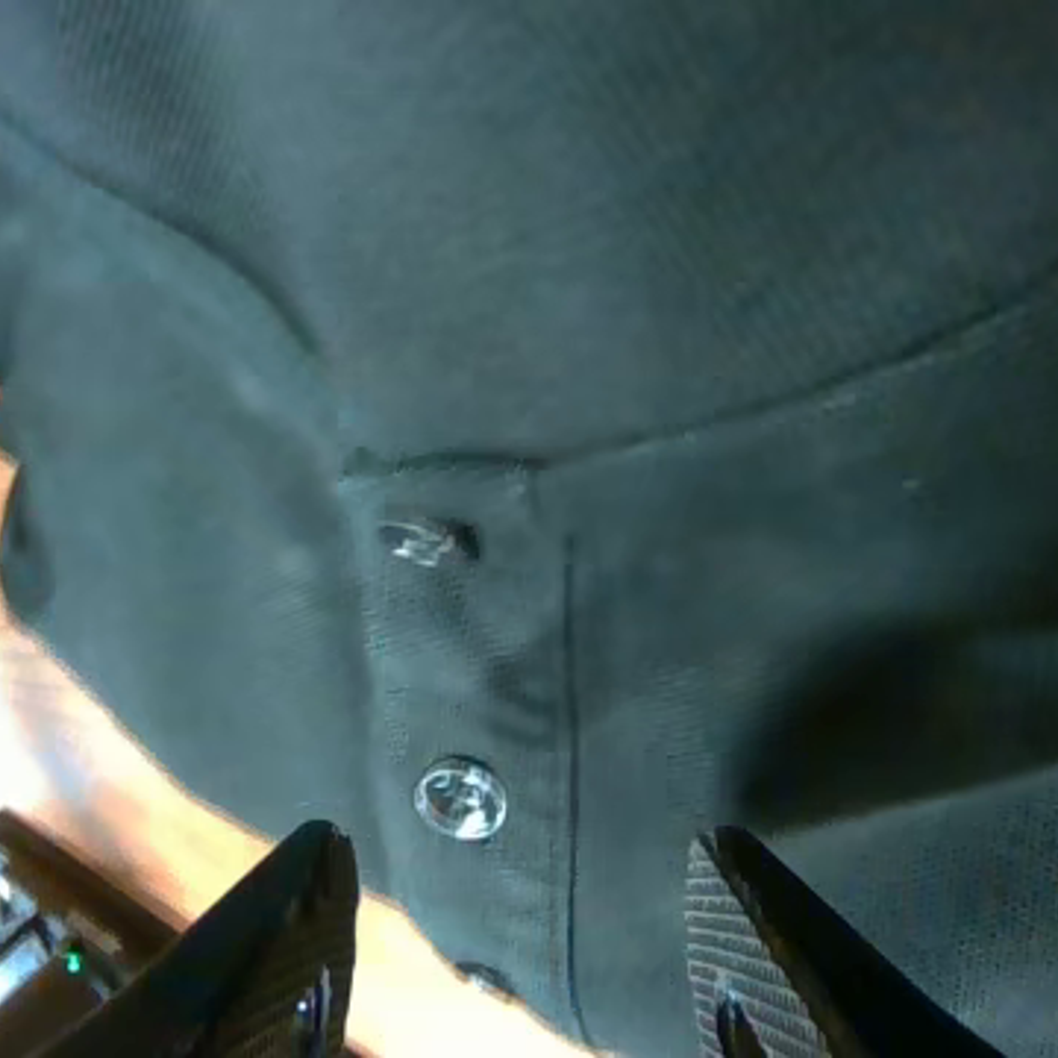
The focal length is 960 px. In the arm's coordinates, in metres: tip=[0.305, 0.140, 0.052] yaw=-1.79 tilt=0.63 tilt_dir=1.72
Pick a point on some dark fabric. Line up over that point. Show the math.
Dark fabric: at (889, 327)
Going straight down, the gripper lands at: (637, 720)
Gap right in the image ≈ 0.013 m
Gap up in the image ≈ 0.047 m
Image right, in the arm's axes = (cos(yaw), sin(yaw)) = (cos(-1.79), sin(-1.79)) = (-0.217, -0.976)
Image up, in the arm's axes = (-sin(yaw), cos(yaw)) = (0.976, -0.217)
Move = gap right · image right + gap up · image up = 0.013 · (-0.217, -0.976) + 0.047 · (0.976, -0.217) = (0.043, -0.023) m
Goal = tip + move = (0.305, 0.140) + (0.043, -0.023) = (0.348, 0.117) m
Length of the move = √(0.043² + (-0.023)²) = 0.049 m
Lined up before moving (within 0.02 m)? 0.049 ≥ 0.02, so no
